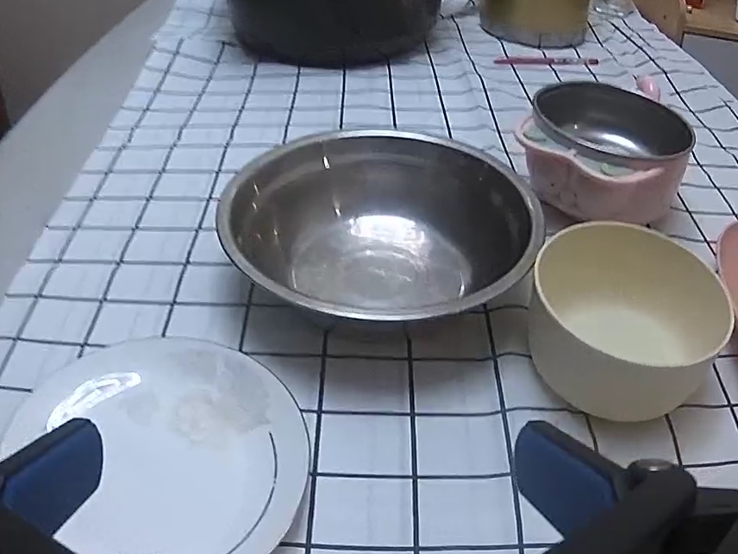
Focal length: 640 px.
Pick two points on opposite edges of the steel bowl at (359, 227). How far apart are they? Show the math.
Actual size: about 18.1 cm
Opposite edges: (217, 226), (543, 226)
Size in pixels = 543 - 217 = 326 px
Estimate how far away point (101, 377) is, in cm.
32.4
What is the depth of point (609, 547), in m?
0.07
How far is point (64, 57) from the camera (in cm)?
114.2
